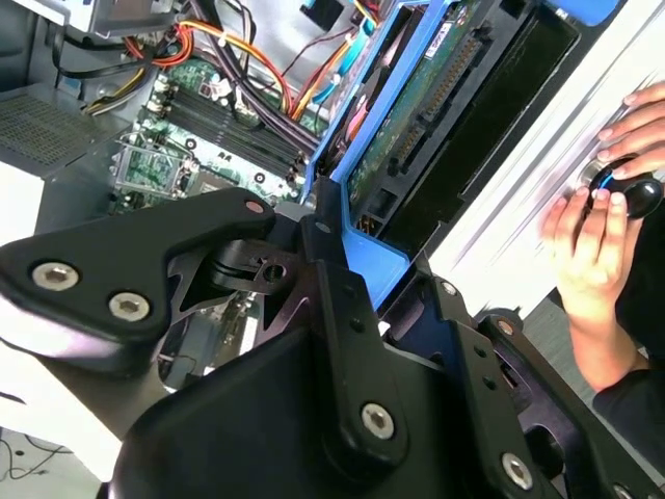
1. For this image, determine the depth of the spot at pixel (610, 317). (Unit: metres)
About 0.503 metres
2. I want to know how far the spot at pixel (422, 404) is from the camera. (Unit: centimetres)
About 8.0 centimetres
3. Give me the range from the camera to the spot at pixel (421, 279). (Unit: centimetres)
About 13.2 centimetres
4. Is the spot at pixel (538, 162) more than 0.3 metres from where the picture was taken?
Yes
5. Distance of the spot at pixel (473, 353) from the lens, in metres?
About 0.092 metres
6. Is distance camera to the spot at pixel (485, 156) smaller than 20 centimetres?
Yes
